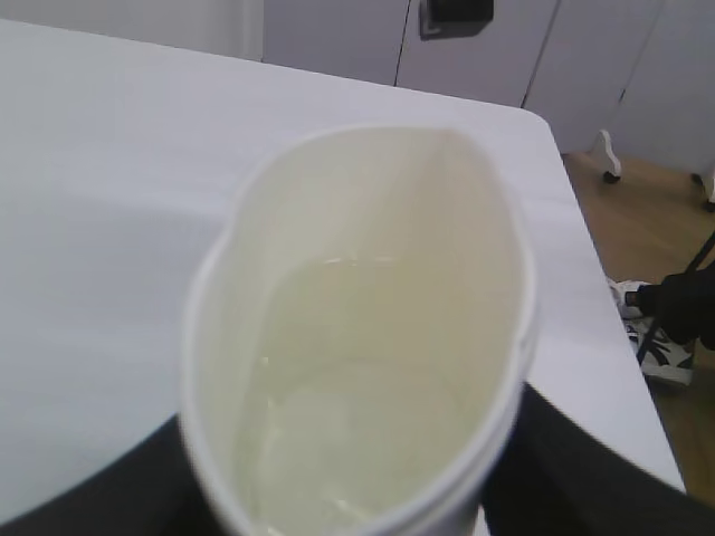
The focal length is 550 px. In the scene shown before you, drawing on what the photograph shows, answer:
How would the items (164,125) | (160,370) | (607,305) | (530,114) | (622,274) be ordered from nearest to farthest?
(160,370), (607,305), (164,125), (530,114), (622,274)

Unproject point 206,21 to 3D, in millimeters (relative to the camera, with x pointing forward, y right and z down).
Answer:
(1210, -331, -499)

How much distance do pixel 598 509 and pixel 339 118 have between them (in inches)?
15.81

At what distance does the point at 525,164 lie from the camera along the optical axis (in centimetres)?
42.6

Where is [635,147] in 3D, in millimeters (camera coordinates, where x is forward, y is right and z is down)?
(2175, 1089, -400)

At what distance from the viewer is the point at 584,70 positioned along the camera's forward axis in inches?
75.27

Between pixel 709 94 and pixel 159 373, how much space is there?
2.37 m

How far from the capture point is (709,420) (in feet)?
3.89

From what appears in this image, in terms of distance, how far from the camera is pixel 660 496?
0.07m

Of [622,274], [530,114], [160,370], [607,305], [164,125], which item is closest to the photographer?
[160,370]

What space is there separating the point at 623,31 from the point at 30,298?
2053 mm

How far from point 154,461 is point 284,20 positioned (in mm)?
1650

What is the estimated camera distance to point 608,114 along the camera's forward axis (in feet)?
6.74

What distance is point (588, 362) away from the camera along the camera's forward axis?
27.0cm

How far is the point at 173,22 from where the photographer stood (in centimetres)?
106.7

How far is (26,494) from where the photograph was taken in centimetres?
18.3

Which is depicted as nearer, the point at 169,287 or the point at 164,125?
the point at 169,287

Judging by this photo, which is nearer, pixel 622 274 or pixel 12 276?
pixel 12 276

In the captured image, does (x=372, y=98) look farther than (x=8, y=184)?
Yes

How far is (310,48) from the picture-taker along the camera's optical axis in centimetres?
161.5

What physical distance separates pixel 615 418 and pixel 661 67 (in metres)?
2.11

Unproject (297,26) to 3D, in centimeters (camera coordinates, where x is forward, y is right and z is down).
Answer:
(157.7, -17.1, -63.8)

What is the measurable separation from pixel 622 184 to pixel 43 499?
231.8cm
